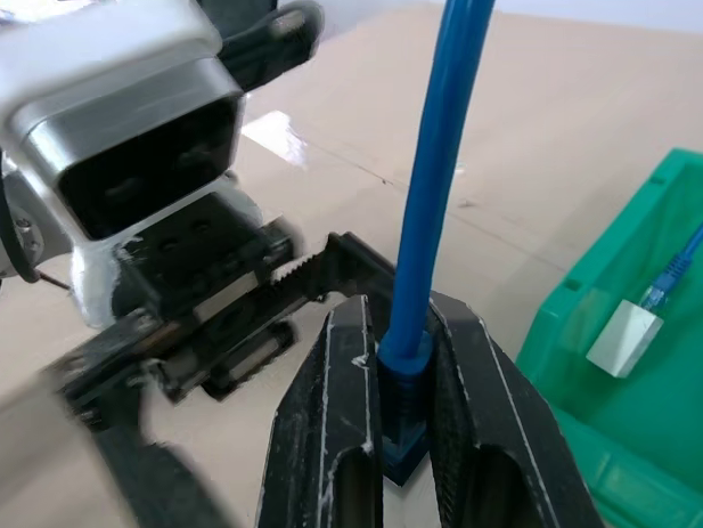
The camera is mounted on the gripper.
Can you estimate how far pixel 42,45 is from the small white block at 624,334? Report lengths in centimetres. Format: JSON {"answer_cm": 24.2}
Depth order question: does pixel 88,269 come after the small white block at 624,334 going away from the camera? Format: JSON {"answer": false}
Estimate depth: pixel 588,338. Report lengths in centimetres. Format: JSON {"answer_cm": 21.3}
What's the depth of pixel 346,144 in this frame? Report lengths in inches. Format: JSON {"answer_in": 18.1}
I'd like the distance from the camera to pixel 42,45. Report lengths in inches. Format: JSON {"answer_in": 3.2}
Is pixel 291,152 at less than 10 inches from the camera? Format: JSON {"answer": false}
